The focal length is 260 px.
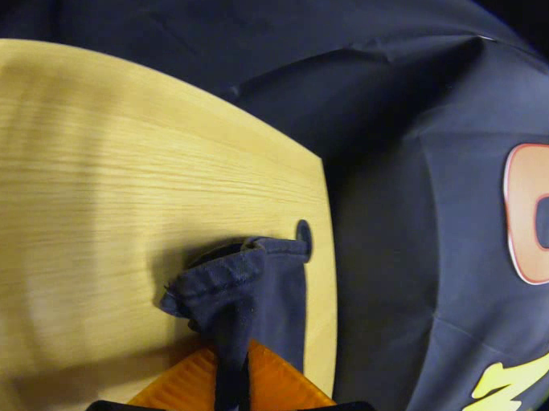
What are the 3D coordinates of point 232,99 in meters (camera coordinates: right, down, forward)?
(-0.089, -0.292, 0.563)

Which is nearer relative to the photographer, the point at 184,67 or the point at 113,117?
the point at 113,117

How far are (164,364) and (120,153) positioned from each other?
0.497 ft

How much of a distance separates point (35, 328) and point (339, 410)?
13.4cm

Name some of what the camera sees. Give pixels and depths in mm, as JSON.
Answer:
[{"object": "tabletop", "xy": [47, 188], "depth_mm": 88}]

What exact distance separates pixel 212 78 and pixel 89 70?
1.479 ft

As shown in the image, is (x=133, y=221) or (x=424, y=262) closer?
(x=133, y=221)

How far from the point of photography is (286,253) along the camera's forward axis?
0.235 meters

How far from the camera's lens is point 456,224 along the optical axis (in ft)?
1.152

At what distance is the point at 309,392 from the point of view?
0.077 m

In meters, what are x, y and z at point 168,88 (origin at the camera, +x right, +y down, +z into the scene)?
(-0.077, -0.107, 0.170)

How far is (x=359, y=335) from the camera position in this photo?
40.4cm

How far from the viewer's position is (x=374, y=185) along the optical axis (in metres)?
0.432

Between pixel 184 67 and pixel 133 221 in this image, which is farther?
pixel 184 67

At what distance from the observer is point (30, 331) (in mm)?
62

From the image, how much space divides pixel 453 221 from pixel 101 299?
46.5 cm

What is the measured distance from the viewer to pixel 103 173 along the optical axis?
11.7 cm

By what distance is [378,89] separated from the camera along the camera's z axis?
0.445 metres
